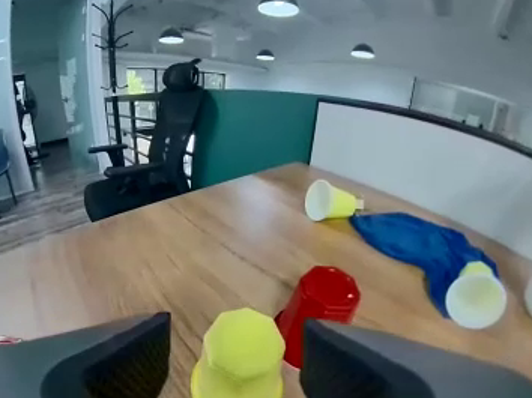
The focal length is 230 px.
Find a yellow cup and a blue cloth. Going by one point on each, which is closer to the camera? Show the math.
Yellow cup: pixel (326, 203), depth ≈ 37.3 cm
Blue cloth: pixel (439, 251), depth ≈ 29.3 cm
Comparison: 29.3 < 37.3
Closer: blue cloth
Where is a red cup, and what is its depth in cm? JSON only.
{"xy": [326, 293], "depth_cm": 15.7}
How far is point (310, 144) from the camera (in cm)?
68.8
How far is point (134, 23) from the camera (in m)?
3.832
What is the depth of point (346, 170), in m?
0.622
